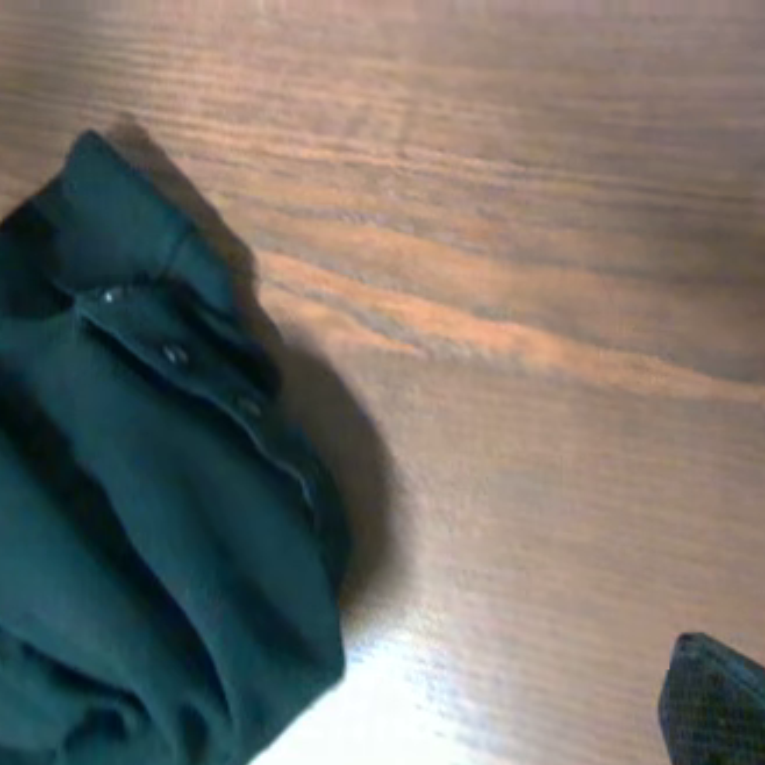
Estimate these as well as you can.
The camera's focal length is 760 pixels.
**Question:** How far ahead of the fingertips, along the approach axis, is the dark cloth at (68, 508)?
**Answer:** 15.8 cm

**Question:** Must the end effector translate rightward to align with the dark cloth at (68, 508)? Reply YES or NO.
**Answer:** NO

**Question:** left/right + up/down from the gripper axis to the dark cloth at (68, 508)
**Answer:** left: 8.0 cm; down: 7.0 cm

